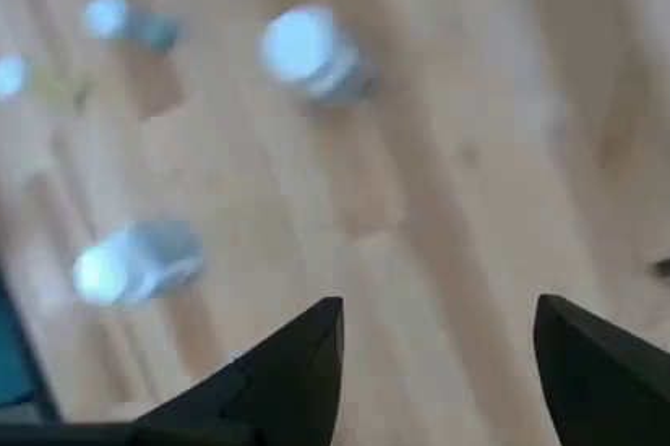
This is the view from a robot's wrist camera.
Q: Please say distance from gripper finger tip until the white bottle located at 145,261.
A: Approximately 30.5 centimetres.
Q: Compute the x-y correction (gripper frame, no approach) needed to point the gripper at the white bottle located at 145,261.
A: Left by 17.8 centimetres / down by 9.0 centimetres.
